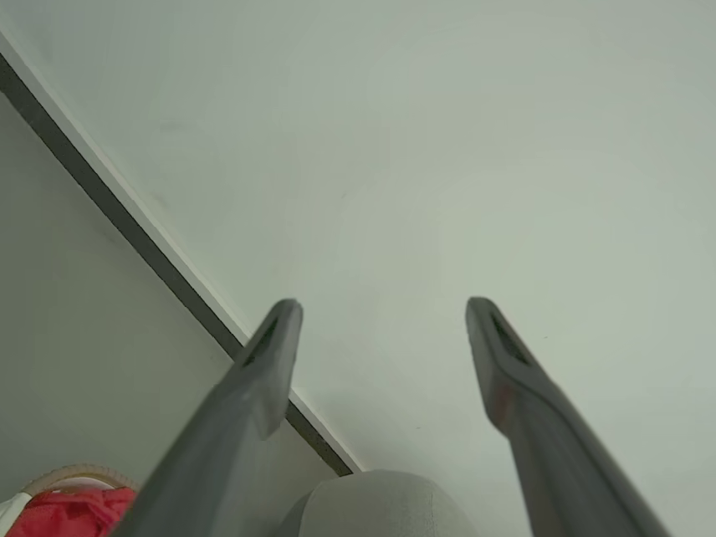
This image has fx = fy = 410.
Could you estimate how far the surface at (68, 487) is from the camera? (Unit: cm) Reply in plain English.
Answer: In this image, the depth of the surface at (68, 487) is roughly 37.3 cm.
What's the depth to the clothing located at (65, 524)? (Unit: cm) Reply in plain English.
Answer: Measured from the camera, the clothing located at (65, 524) is 36.0 cm away.
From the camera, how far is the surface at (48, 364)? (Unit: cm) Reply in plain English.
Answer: The depth of the surface at (48, 364) is 52.4 cm.
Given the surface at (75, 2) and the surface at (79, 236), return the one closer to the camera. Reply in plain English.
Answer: The surface at (75, 2) and the surface at (79, 236) differ in depth, and the closer of them is the surface at (75, 2).
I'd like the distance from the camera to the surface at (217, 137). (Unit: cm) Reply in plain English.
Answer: From the viewpoint of this photo, the surface at (217, 137) is 62.8 cm away.
